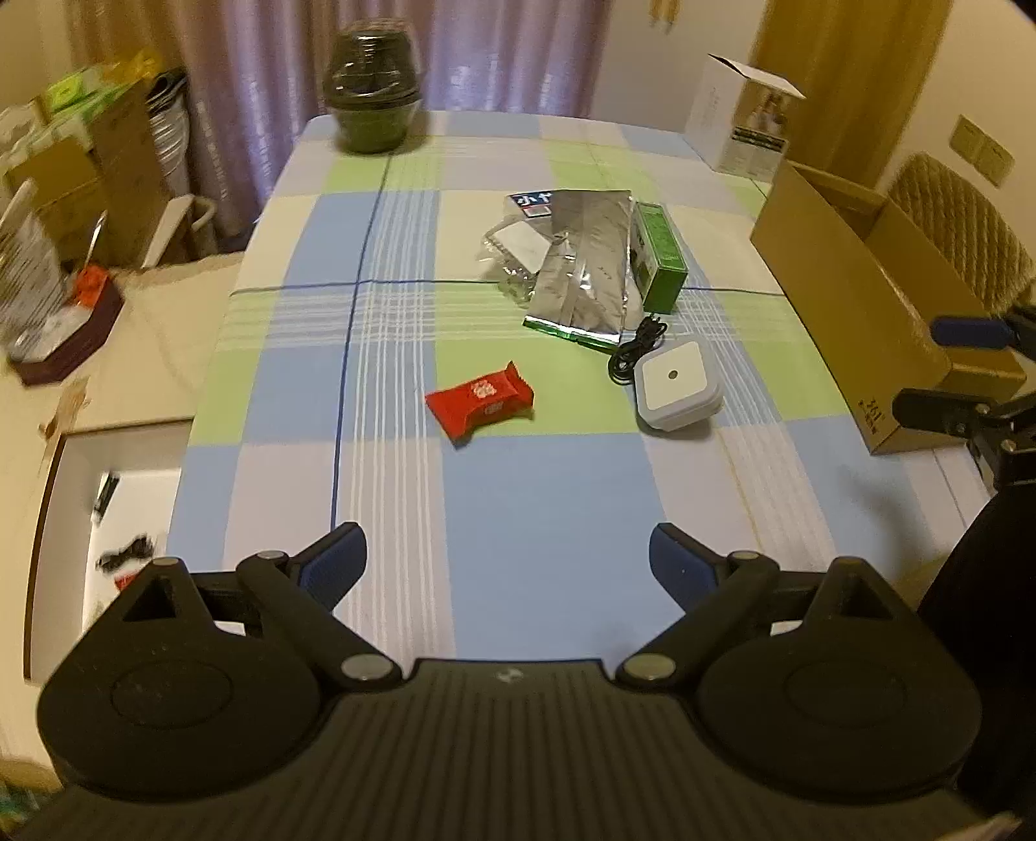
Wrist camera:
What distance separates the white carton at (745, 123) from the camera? About 59.2 centimeters.
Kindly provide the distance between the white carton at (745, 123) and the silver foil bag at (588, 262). 48.5 centimeters
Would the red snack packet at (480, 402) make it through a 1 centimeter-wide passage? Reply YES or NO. NO
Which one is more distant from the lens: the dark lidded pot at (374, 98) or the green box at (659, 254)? The dark lidded pot.
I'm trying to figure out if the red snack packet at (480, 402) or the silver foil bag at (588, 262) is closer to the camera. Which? I'd say the red snack packet.
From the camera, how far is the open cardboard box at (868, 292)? Roughly 35.2 centimeters from the viewpoint.
